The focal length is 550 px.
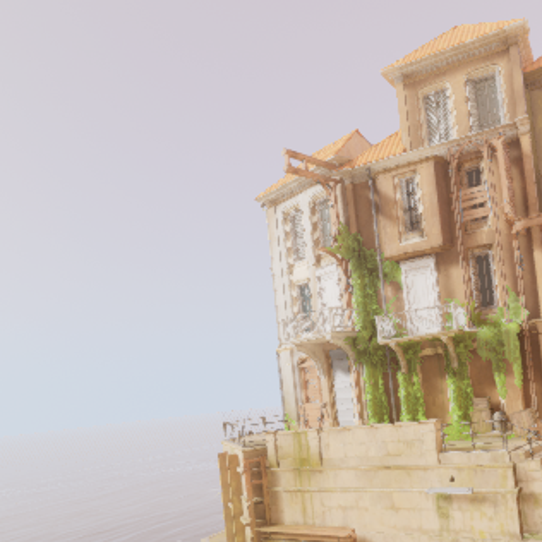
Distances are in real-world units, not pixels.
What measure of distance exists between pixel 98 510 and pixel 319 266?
54.6 metres

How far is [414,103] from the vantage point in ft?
85.5

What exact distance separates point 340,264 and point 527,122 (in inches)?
394

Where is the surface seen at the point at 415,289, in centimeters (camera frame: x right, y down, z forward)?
(666, 83, 2458)

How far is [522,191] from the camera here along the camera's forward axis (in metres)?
22.8

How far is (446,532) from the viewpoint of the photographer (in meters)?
16.7

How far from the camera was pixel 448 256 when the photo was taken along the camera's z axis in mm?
24086

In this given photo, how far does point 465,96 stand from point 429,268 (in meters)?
7.54

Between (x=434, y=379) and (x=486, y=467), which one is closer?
(x=486, y=467)

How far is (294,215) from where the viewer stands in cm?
3008

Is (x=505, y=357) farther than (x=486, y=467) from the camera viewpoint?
Yes

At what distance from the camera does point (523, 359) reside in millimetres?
21413

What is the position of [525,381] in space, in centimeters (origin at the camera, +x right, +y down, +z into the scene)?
(1070, 454, 2122)

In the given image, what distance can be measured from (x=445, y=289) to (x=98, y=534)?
1778 inches

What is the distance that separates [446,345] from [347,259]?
21.7ft

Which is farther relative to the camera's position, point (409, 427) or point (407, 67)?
point (407, 67)

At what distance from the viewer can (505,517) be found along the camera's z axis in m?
15.4

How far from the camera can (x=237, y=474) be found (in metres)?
24.1

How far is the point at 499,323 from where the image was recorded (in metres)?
22.2

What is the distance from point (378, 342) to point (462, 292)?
4386mm

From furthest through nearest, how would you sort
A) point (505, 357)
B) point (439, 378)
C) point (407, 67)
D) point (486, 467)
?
point (407, 67), point (439, 378), point (505, 357), point (486, 467)

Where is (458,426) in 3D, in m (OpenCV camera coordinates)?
(8.07, 6.62, 21.92)

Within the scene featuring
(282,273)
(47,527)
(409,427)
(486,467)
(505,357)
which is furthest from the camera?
(47,527)
